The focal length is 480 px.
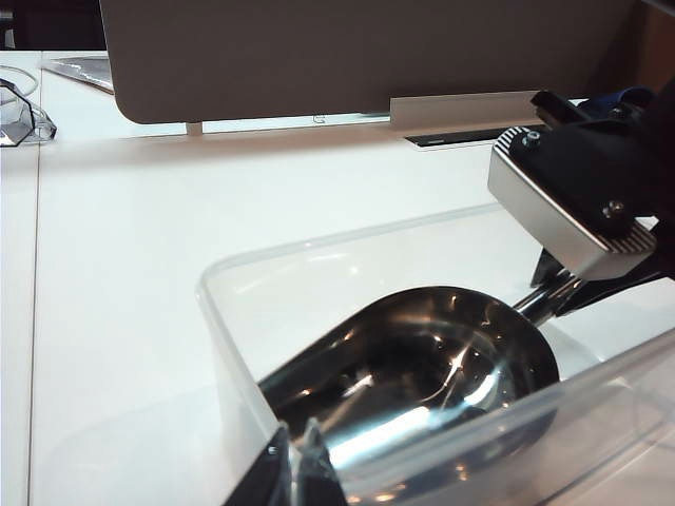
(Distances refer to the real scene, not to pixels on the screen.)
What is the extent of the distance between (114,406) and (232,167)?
0.380 metres

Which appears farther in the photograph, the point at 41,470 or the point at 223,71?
the point at 223,71

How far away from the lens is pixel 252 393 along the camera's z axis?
16.2 centimetres

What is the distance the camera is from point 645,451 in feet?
0.932

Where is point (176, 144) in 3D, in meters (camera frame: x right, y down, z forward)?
(-0.232, -0.150, 0.657)

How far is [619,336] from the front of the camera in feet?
1.240

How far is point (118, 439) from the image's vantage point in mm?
262

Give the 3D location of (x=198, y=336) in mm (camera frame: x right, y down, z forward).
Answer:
(-104, 58, 337)

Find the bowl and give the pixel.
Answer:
(432, 364)

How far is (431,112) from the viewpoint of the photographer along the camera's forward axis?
2.661ft

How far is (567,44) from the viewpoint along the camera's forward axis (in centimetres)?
88.6

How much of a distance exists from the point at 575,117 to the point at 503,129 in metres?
0.620

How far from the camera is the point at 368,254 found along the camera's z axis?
0.301m

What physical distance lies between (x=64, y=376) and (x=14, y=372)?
0.031m

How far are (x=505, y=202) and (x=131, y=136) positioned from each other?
24.13 inches

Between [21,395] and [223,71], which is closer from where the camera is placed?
[21,395]

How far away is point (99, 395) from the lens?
0.286 metres

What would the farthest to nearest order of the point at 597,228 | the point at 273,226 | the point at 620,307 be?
the point at 273,226 > the point at 620,307 > the point at 597,228
